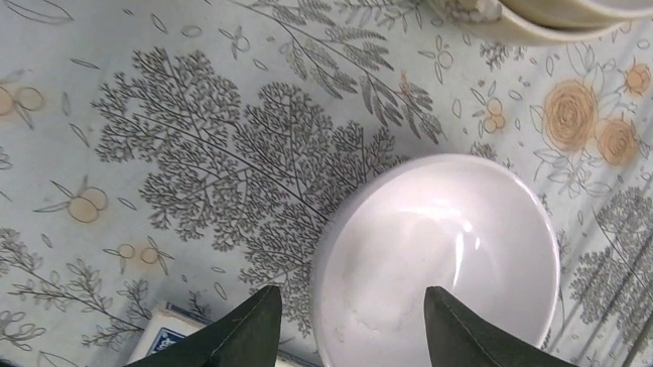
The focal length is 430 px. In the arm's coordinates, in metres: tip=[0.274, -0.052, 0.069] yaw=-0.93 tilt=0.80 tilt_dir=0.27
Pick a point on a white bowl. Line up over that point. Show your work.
White bowl: at (443, 226)
Spot straight below the gripper: (312, 258)
Offset right in the image ≈ 0.060 m
Offset up in the image ≈ 0.015 m
Image right, in the arm's axes = (cos(yaw), sin(yaw)) = (cos(-0.93), sin(-0.93)) = (0.598, -0.802)
Image up, in the arm's axes = (-sin(yaw), cos(yaw)) = (0.802, 0.598)
Move = offset right × image right + offset up × image up = 0.060 × (0.598, -0.802) + 0.015 × (0.802, 0.598) = (0.048, -0.039) m
New position = tip + move = (0.274, -0.052) + (0.048, -0.039) = (0.322, -0.091) m
Length of the move = √(0.048² + (-0.039)²) = 0.062 m
Lined up before moving (within 0.02 m)? 0.062 ≥ 0.02, so no
